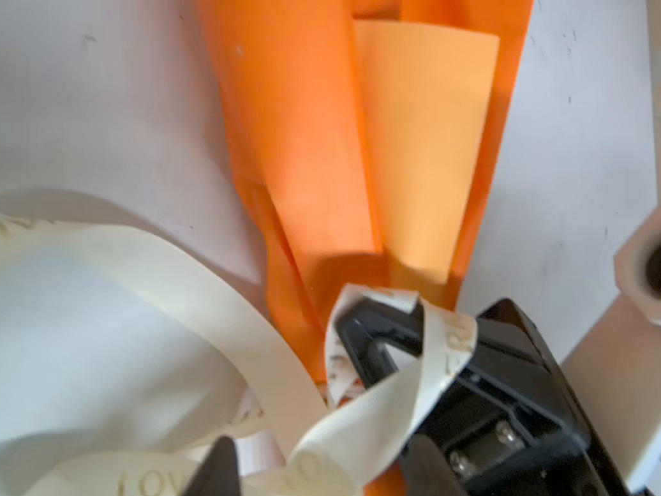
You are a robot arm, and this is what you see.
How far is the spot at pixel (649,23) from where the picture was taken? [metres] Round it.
0.61 m
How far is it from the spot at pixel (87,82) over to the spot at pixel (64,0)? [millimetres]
29 mm
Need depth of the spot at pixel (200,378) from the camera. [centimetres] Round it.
19 cm
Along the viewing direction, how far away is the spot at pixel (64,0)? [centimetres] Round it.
16 cm
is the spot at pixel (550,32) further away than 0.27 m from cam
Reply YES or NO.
YES
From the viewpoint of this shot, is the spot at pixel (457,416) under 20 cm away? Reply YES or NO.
YES
